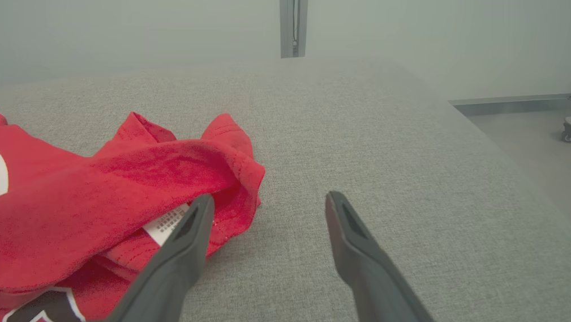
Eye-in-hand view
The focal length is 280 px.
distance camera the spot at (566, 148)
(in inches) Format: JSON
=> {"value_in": 34.4}
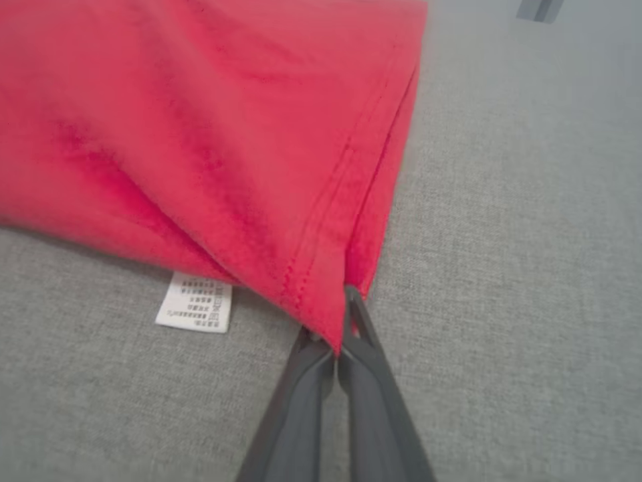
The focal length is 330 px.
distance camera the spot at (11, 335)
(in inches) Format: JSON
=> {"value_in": 4.5}
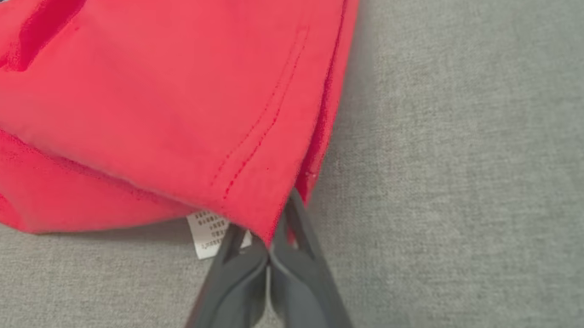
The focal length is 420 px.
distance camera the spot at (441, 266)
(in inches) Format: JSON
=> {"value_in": 5.0}
